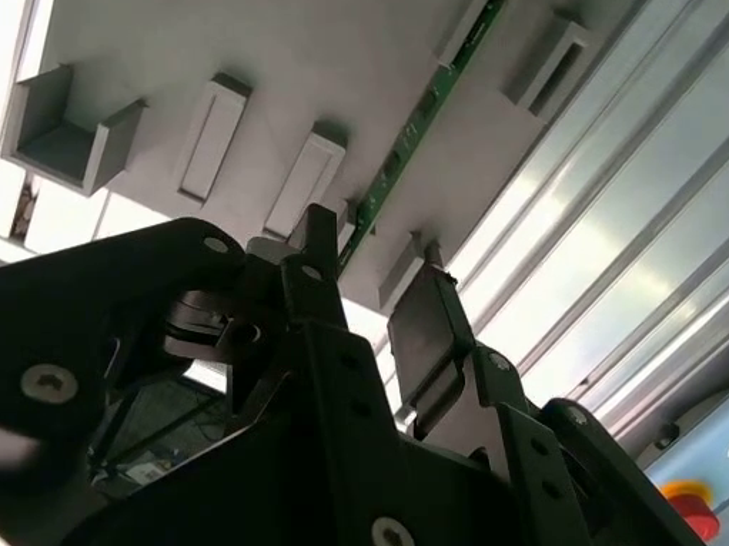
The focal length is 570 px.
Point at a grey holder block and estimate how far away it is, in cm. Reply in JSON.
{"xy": [77, 157], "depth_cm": 24.2}
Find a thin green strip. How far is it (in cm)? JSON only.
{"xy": [445, 77], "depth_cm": 22.7}
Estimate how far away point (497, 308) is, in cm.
30.6
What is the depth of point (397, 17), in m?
0.227
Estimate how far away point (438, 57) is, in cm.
22.5
